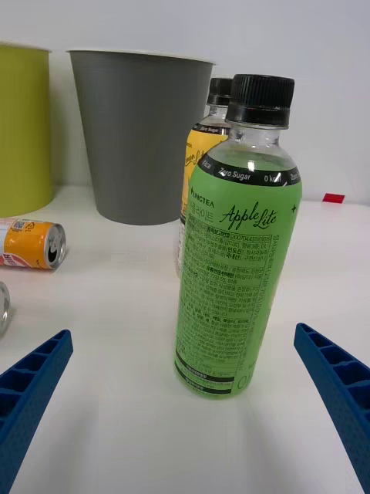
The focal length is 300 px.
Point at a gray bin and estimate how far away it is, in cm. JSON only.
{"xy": [138, 135], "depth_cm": 39.4}
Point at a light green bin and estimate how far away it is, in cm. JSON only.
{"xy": [24, 127], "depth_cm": 42.0}
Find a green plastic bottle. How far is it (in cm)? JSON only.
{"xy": [236, 270], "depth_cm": 16.3}
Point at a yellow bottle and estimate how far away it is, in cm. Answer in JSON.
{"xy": [199, 146], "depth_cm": 26.9}
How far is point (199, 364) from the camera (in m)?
0.204
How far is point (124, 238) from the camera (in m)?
0.424
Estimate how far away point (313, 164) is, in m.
0.598
